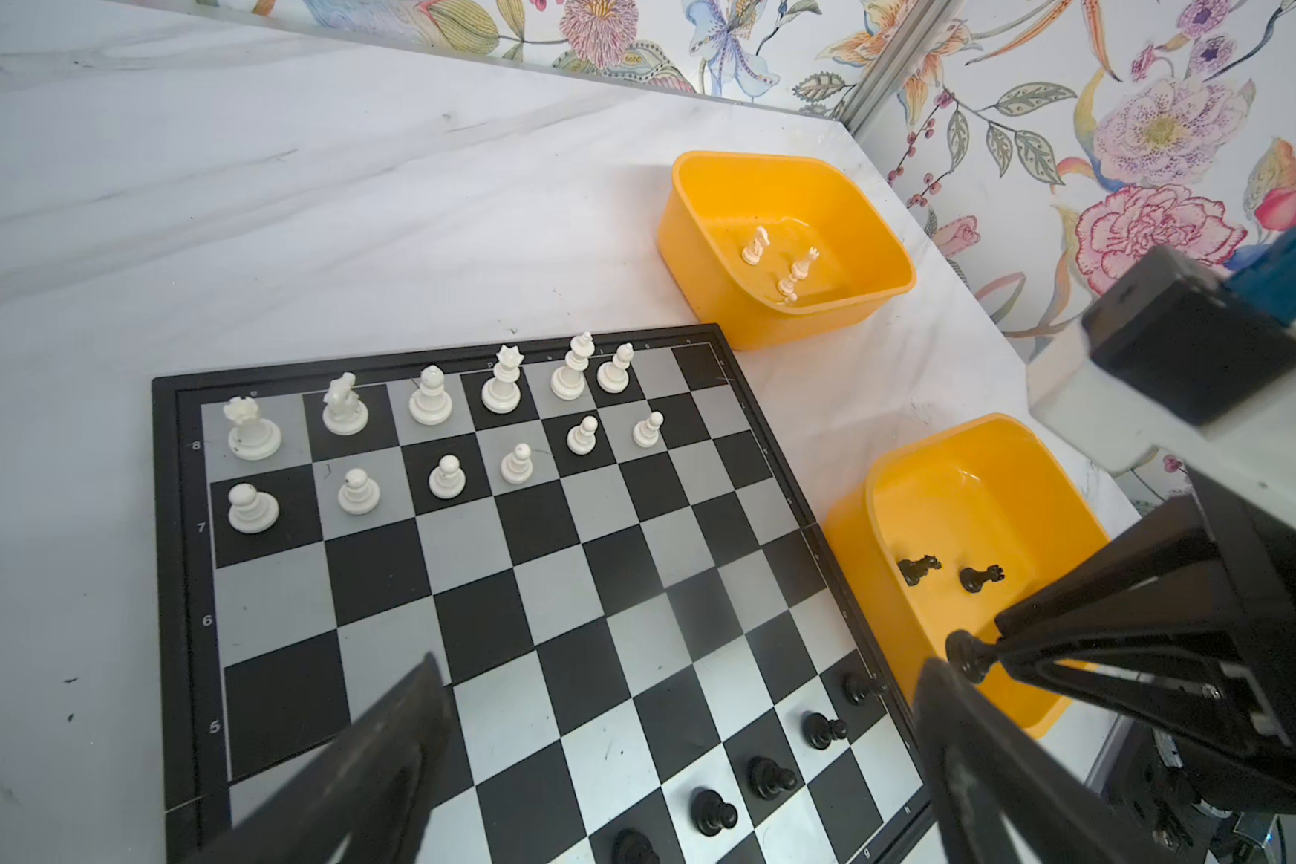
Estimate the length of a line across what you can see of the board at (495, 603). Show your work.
Actual size ≈ 32.9 cm
Edge pixels: (161, 614), (846, 592)
Size in pixels = sqrt((846 - 161)^2 + (614 - 592)^2) = 685 px
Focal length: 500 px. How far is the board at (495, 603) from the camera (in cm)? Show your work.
Distance from the camera = focal length * actual size / size in pixels = 500 * 32.9 / 685 = 24.0 cm
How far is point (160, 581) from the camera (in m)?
0.189
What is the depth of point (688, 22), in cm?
59.3
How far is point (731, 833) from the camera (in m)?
0.228
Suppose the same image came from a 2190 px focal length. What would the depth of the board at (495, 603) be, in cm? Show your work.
Distance from the camera = focal length * actual size / size in pixels = 2190 * 32.9 / 685 = 105.2 cm
